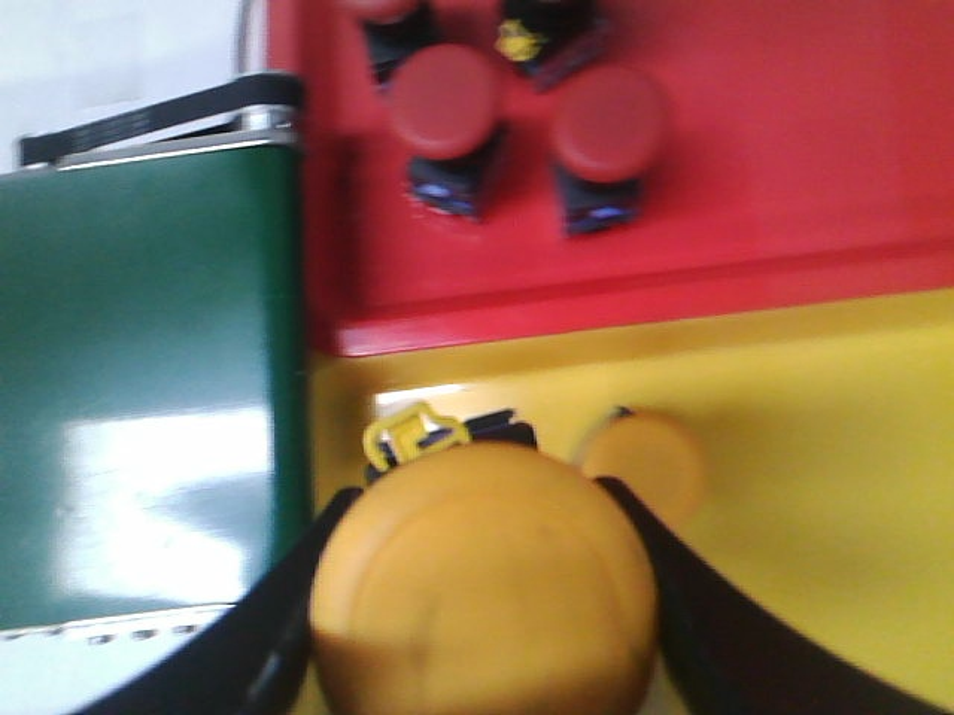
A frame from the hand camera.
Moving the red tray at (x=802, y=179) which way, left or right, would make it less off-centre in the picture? Left.
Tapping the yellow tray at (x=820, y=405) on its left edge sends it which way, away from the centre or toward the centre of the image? Away from the centre.
